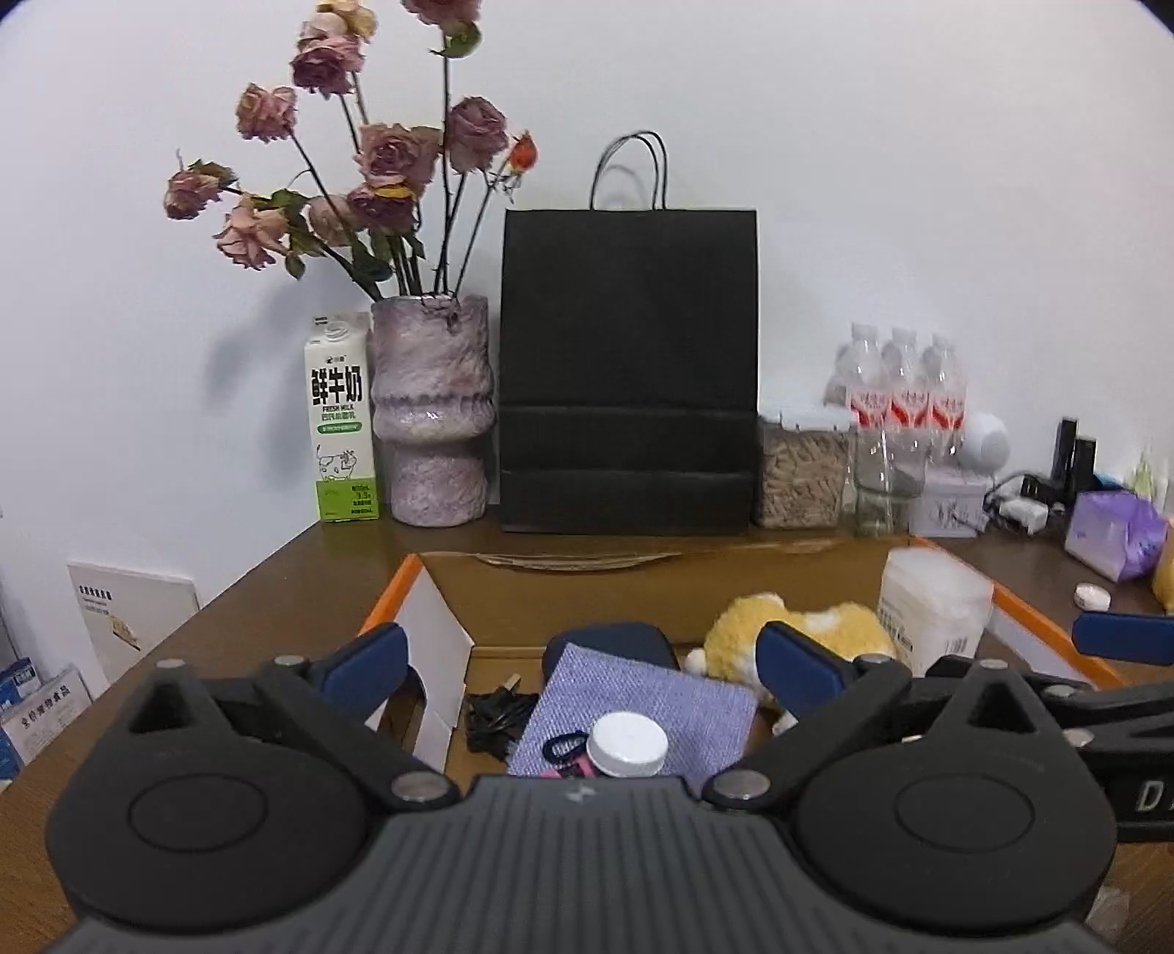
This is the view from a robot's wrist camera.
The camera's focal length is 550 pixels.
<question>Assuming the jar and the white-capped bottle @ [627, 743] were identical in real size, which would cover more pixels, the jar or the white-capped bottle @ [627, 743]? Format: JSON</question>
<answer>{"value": "the white-capped bottle"}</answer>
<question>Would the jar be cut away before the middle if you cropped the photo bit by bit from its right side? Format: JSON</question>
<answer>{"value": "yes"}</answer>
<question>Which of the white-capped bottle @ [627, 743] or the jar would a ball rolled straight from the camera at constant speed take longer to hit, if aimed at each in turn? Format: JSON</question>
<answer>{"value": "the jar"}</answer>
